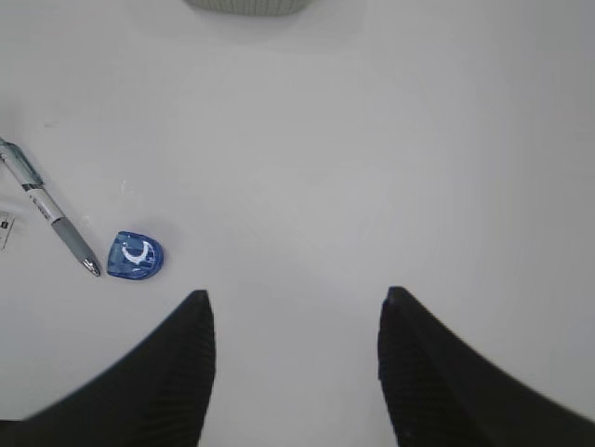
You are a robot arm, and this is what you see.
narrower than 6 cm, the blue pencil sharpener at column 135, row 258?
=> yes
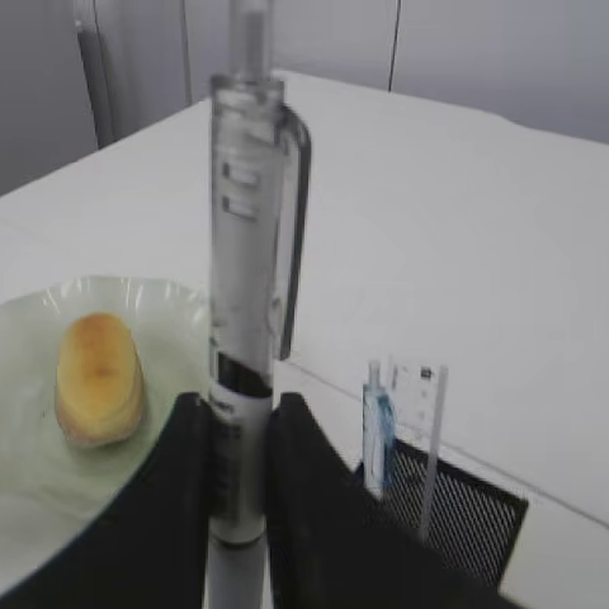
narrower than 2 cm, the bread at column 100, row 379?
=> no
